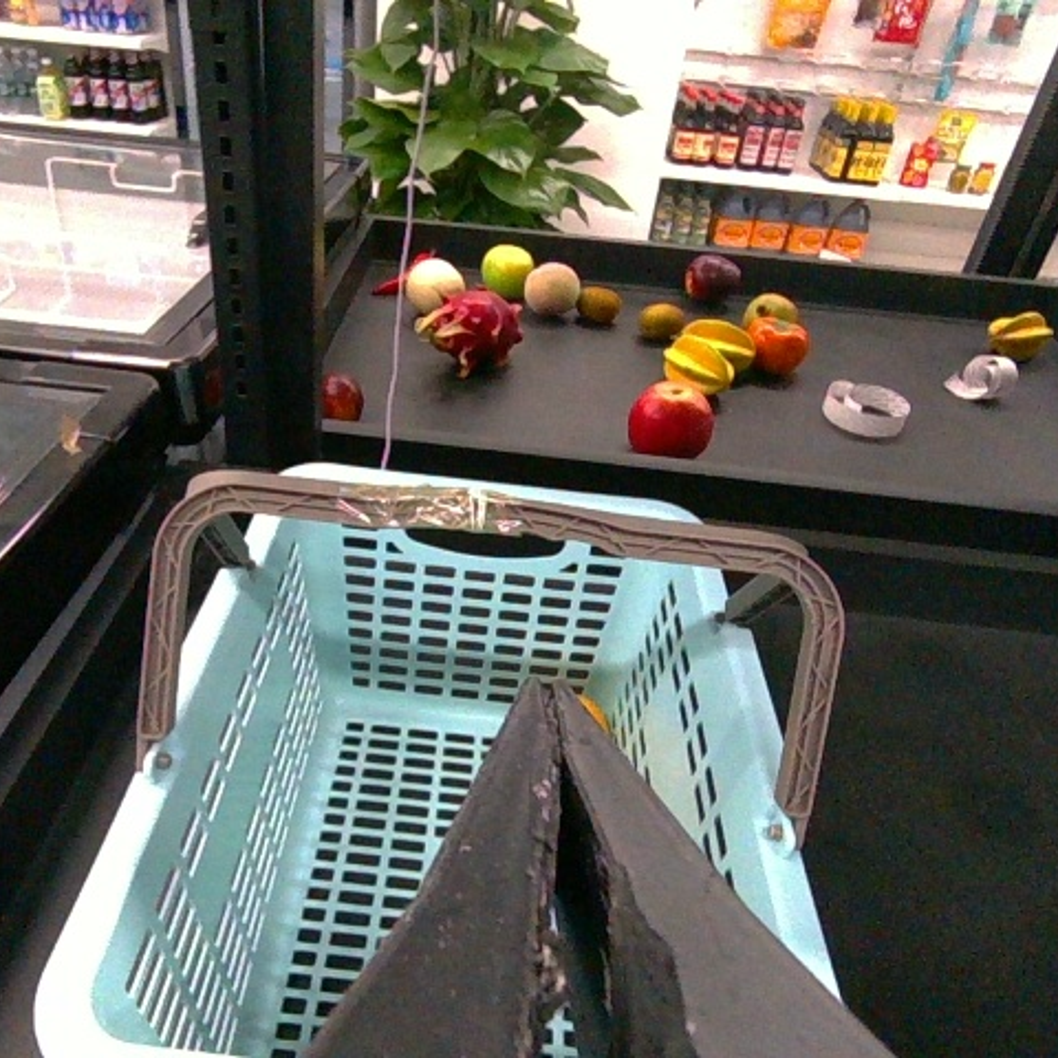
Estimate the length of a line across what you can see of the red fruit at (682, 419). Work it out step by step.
True span: about 9.5 cm
Edge pixels: (629, 419), (713, 419)
Span in the image = 713 - 629 = 84 px
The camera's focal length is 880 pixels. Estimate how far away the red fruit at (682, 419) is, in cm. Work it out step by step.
Distance = focal length * true span / span in the image = 880 * 9.5 / 84 = 99.5 cm
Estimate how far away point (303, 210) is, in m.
0.728
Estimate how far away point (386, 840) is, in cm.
58.9
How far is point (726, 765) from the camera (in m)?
0.436
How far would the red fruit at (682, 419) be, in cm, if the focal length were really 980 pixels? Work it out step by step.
Distance = focal length * true span / span in the image = 980 * 9.5 / 84 = 110.8 cm
